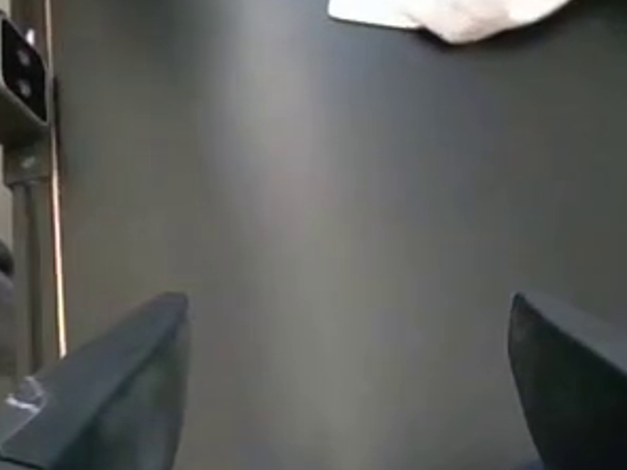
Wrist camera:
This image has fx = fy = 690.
Which object lies further away from the lens, the point at (x=394, y=398) or the point at (x=115, y=9)?

The point at (x=115, y=9)

Could you estimate how far the point at (x=37, y=254) is from the camera?

32.0 cm

Q: distance between the point at (x=37, y=254) and the point at (x=475, y=315)?

19.9 cm

What's the camera's distance to the point at (x=475, y=315)?

29.2 cm

Of the point at (x=290, y=7) and the point at (x=458, y=458), is the latter farther from the camera? Yes or no?

No

Between the point at (x=290, y=7) and the point at (x=458, y=458), what's the distance?

23.4 cm

What's the depth to the point at (x=339, y=273)?

30.3 cm

distance from the point at (x=339, y=273) to the point at (x=394, y=398)?

5.8 cm

